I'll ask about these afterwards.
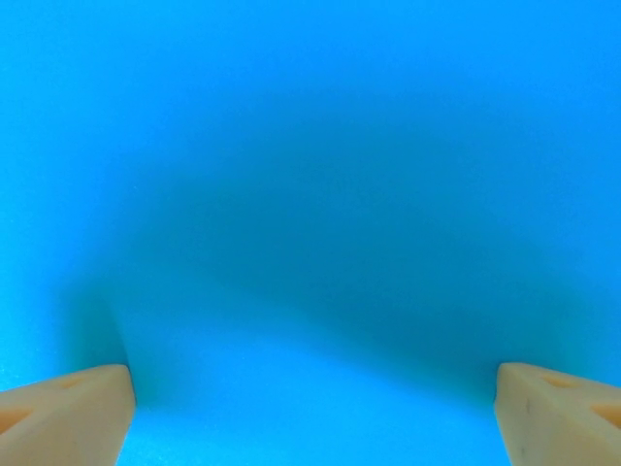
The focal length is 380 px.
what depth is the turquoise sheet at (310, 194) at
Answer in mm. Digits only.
74
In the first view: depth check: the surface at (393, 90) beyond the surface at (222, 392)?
No
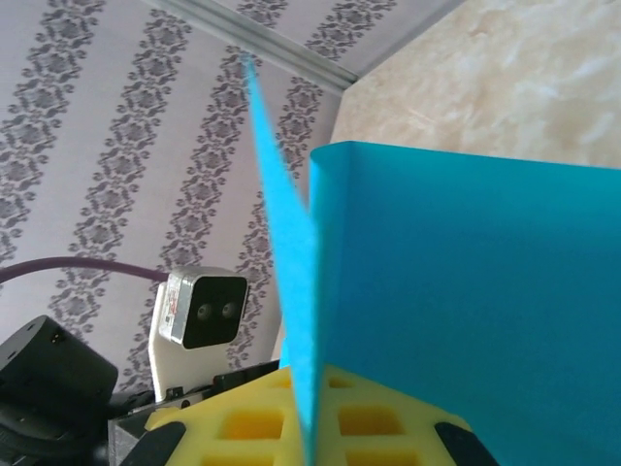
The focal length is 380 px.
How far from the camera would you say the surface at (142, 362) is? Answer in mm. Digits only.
648
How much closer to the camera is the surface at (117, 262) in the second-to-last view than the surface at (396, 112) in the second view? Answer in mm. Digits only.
454
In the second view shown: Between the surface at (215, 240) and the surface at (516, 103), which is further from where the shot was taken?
surface at (215, 240)
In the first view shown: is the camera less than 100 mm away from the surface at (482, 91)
Yes
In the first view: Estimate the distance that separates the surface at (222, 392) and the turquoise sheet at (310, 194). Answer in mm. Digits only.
51
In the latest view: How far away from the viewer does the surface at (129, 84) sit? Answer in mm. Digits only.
631
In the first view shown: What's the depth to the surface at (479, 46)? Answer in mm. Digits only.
66
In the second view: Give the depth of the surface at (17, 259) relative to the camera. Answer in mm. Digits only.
577
